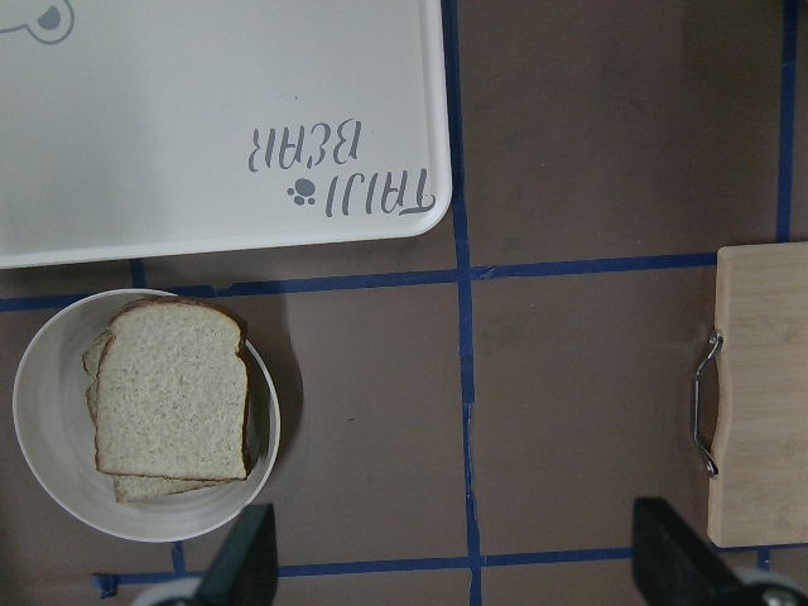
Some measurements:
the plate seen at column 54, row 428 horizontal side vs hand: left
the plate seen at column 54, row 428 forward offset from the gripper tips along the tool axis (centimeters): 28.5
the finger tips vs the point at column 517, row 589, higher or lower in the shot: higher
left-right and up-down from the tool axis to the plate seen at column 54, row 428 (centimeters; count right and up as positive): [-28.4, -7.1]
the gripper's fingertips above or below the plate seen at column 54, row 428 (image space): below
